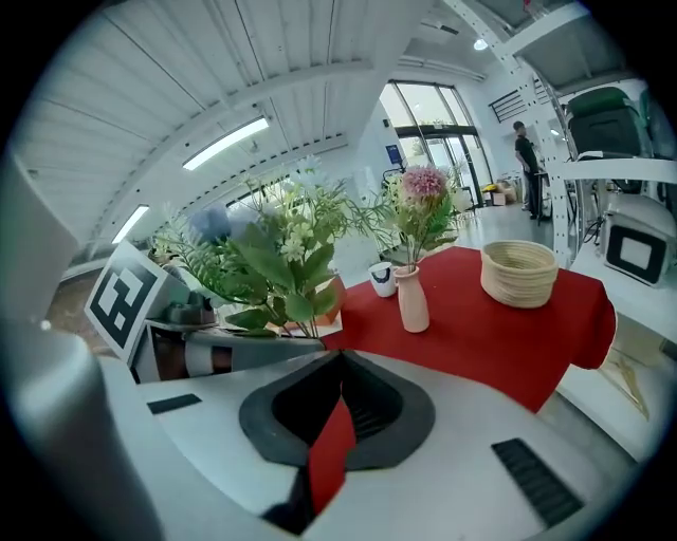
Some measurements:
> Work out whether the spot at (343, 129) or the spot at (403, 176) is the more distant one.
spot at (343, 129)
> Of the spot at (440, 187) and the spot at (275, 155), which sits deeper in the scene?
spot at (275, 155)
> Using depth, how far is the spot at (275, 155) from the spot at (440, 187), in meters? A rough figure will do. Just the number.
3.6
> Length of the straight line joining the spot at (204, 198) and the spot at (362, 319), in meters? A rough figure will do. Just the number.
4.0
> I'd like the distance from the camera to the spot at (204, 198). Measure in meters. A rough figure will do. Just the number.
2.6
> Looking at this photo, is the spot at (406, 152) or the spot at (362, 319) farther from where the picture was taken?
spot at (406, 152)
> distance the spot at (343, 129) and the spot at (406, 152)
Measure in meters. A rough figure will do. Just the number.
1.5
